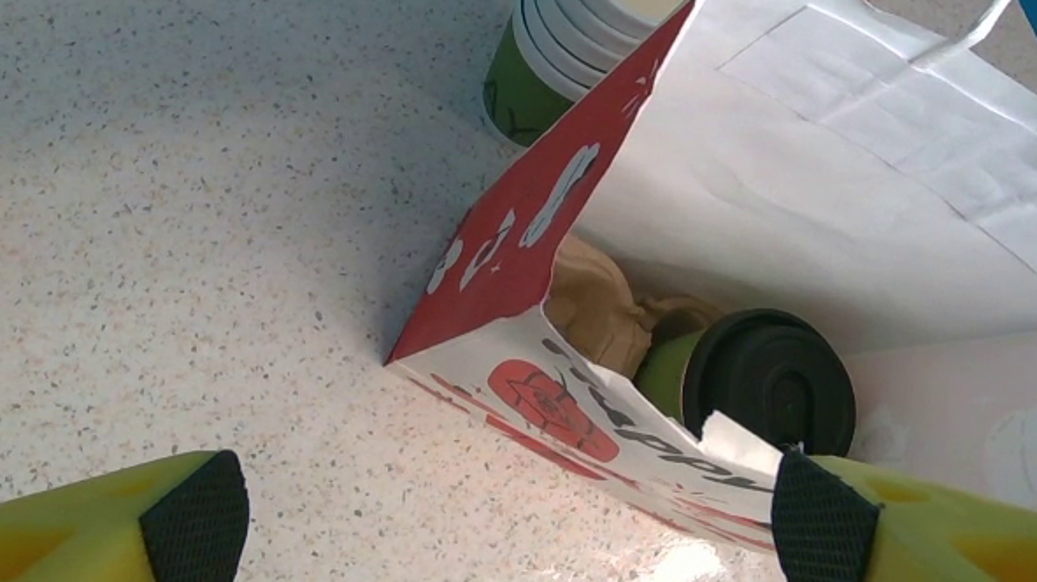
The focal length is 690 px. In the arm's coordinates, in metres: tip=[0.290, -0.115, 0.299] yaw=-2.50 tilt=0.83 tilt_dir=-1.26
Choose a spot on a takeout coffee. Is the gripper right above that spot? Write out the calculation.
Takeout coffee: pixel (762, 377)
Spot straight below the gripper: (323, 455)
Gap right in the image ~ 0.176 m
Gap up in the image ~ 0.036 m
Image right, in the arm's axes = (cos(yaw), sin(yaw)) = (cos(-2.50), sin(-2.50)) = (-0.801, -0.598)
Image up, in the arm's axes = (-sin(yaw), cos(yaw)) = (0.598, -0.801)
Move = gap right * image right + gap up * image up = 0.176 * (-0.801, -0.598) + 0.036 * (0.598, -0.801) = (-0.119, -0.134) m
New position = tip + move = (0.290, -0.115) + (-0.119, -0.134) = (0.171, -0.249) m
Distance to move = sqrt((-0.119)**2 + (-0.134)**2) = 0.179 m
Lined up (within 0.02 m)? 0.179 >= 0.02, so no
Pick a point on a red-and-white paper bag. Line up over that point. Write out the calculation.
Red-and-white paper bag: pixel (853, 151)
Spot straight below the gripper: (323, 455)
Gap right in the image ~ 0.152 m
Gap up in the image ~ 0.105 m
Image right, in the arm's axes = (cos(yaw), sin(yaw)) = (cos(-2.50), sin(-2.50)) = (-0.801, -0.598)
Image up, in the arm's axes = (-sin(yaw), cos(yaw)) = (0.598, -0.801)
Move = gap right * image right + gap up * image up = 0.152 * (-0.801, -0.598) + 0.105 * (0.598, -0.801) = (-0.059, -0.175) m
New position = tip + move = (0.290, -0.115) + (-0.059, -0.175) = (0.231, -0.290) m
Distance to move = sqrt((-0.059)**2 + (-0.175)**2) = 0.185 m
Lined up to begin with (within 0.02 m)? 0.185 >= 0.02, so no
